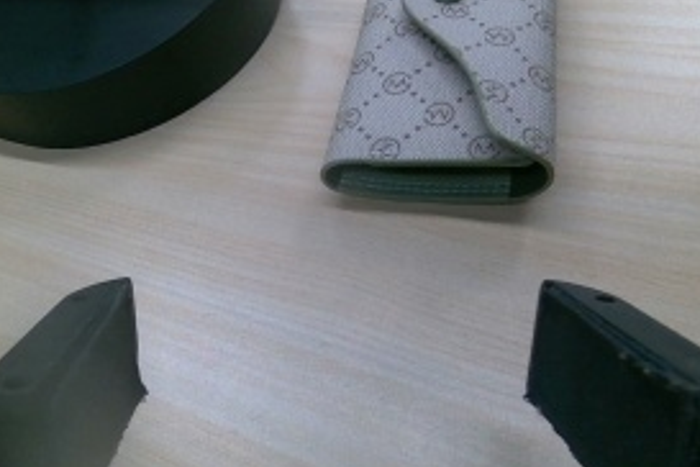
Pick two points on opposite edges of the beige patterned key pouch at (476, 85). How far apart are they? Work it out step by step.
Physical size: about 6.1 cm
Endpoints: (344, 85), (555, 85)
Size in the image = 555 - 344 = 211 px
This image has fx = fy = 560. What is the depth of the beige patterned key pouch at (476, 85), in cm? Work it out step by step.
Distance = focal length * physical size / size in the image = 560 * 6.1 / 211 = 16.2 cm
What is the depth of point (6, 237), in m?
0.20
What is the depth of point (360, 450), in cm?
13.8
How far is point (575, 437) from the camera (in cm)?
8.6
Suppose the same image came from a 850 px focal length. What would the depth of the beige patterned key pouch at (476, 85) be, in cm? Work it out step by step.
Distance = focal length * physical size / size in the image = 850 * 6.1 / 211 = 24.6 cm
